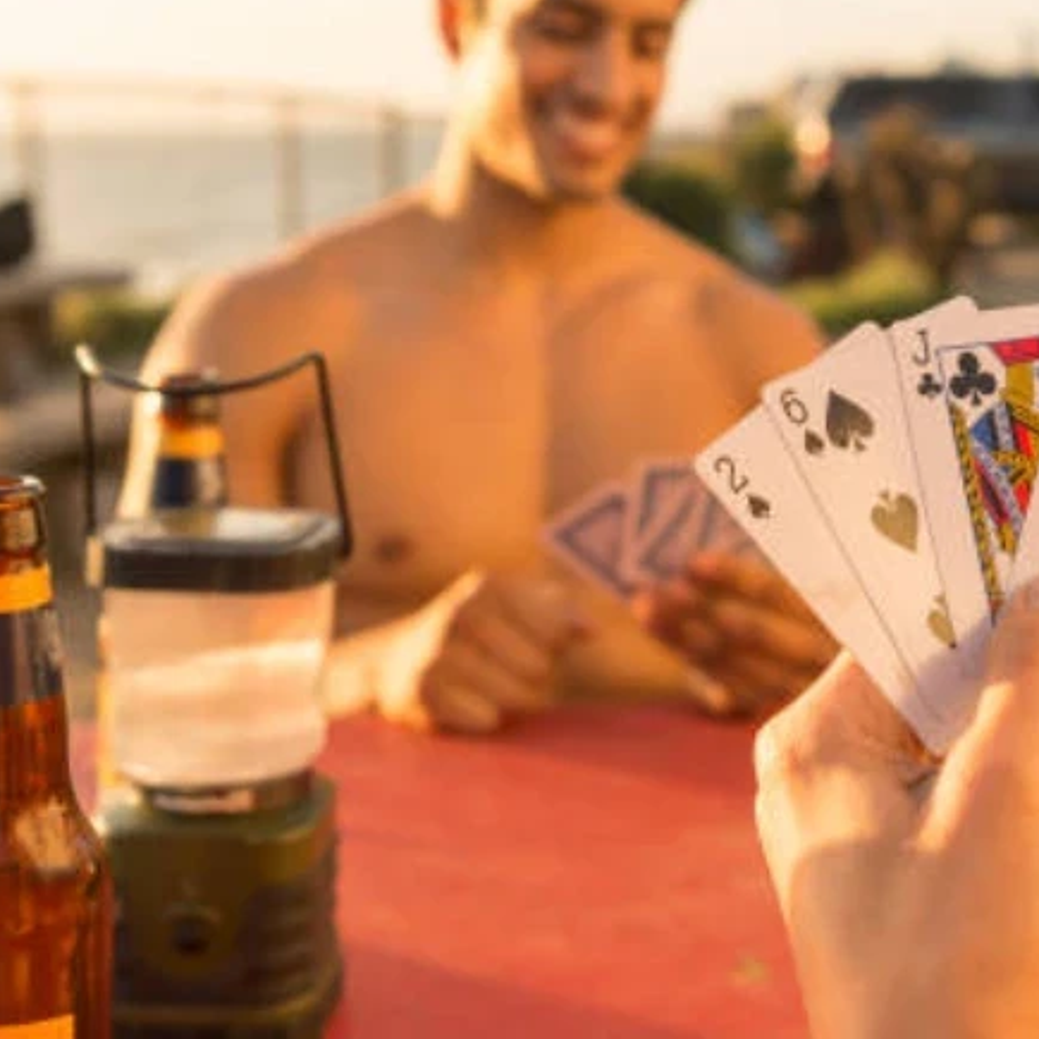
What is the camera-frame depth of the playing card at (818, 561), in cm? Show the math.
Edge pixels: (724, 433), (936, 753)
Physical size parallel to the image plane ≈ 16.2 cm
Size in the image = √((936 − 724)² + (753 − 433)²) = 384 px
Focal length ≈ 2030 px
Depth = focal length × physical size / size in the image = 2030 × 16.2 / 384 = 85.6 cm
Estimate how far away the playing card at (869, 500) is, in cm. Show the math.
Edge pixels: (777, 380), (961, 725)
Physical size parallel to the image plane ≈ 16.7 cm
Size in the image = √((961 − 777)² + (725 − 380)²) = 391 px
Depth = focal length × physical size / size in the image = 2030 × 16.7 / 391 = 86.7 cm
